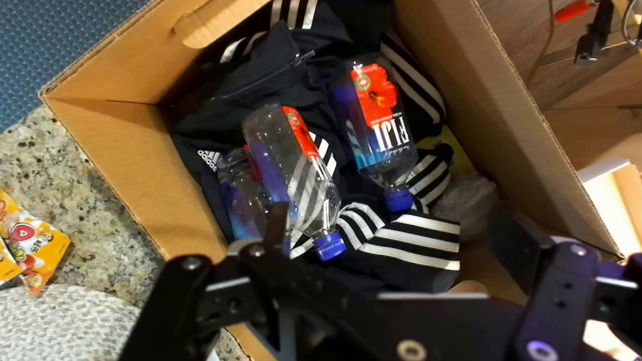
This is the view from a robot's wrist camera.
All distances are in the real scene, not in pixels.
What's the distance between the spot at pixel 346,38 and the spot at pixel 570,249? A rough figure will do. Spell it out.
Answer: Three hundred forty millimetres.
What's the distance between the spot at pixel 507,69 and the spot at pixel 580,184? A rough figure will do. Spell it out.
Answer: One hundred eleven millimetres.
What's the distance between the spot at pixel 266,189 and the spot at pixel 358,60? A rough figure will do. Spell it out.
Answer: One hundred seventy-two millimetres.
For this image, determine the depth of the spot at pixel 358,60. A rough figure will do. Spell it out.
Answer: Three hundred ninety-four millimetres.
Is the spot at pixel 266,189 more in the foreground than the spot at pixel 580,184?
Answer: No.
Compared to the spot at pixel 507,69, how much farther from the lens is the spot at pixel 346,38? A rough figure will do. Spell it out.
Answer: One hundred sixteen millimetres.
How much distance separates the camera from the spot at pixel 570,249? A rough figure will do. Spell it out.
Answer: One hundred nineteen millimetres.
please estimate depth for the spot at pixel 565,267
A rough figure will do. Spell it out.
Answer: One hundred six millimetres.
